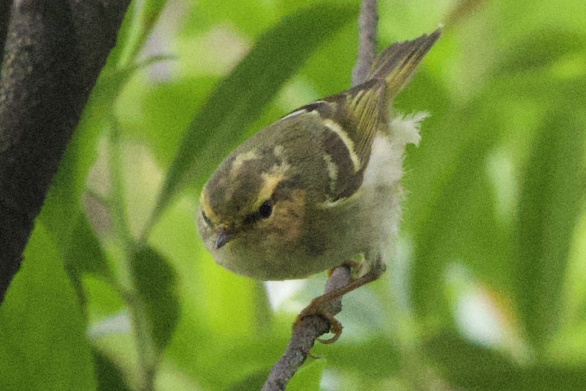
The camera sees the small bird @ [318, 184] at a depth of 8.4 inches.
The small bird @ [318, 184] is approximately 1.8 inches in width.
